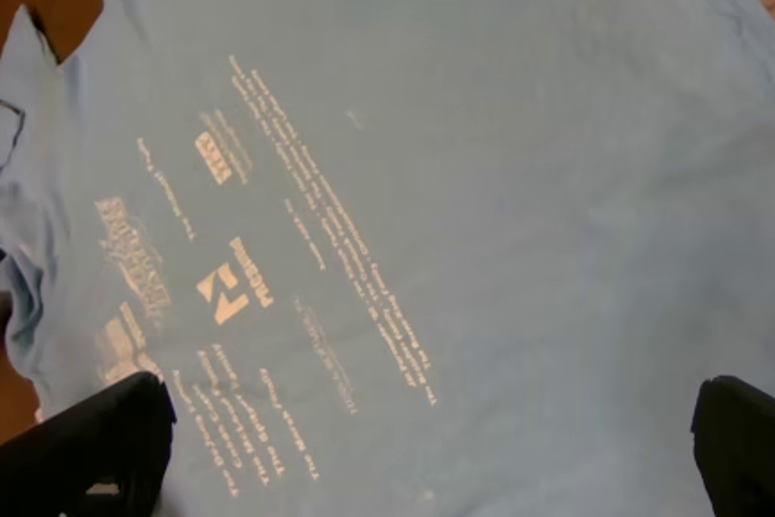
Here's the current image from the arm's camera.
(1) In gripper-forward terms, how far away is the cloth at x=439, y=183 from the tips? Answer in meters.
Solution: approx. 0.236 meters
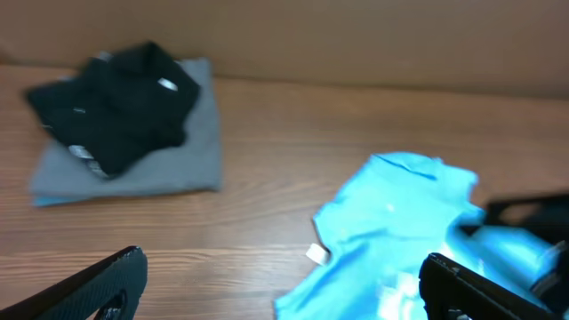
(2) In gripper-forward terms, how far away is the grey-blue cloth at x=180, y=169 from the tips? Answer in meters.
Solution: approx. 0.355 meters
